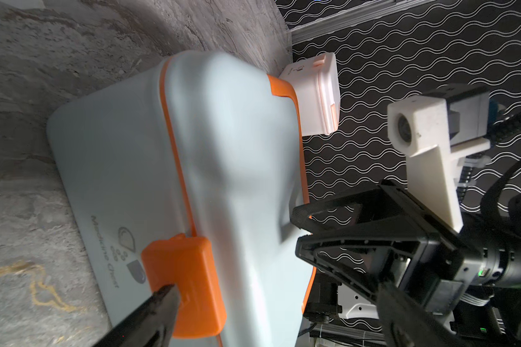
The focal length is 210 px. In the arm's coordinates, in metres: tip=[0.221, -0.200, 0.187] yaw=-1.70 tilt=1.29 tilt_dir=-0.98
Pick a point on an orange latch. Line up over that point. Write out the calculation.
Orange latch: at (185, 283)
Where the gripper would land: (213, 289)
Error right in the image ≈ -0.008 m
Error up in the image ≈ 0.003 m
Image right, in the arm's axes = (cos(yaw), sin(yaw)) = (cos(-1.70), sin(-1.70)) = (-0.129, -0.992)
Image up, in the arm's axes = (-sin(yaw), cos(yaw)) = (0.992, -0.129)
Move = error right × image right + error up × image up = -0.008 × (-0.129, -0.992) + 0.003 × (0.992, -0.129) = (0.004, 0.008) m
Goal = tip + move = (0.221, -0.200) + (0.004, 0.008) = (0.225, -0.192) m
Distance to move = √(0.004² + 0.008²) = 0.009 m
Already lined up (within 0.02 m)? 0.009 < 0.02, so yes
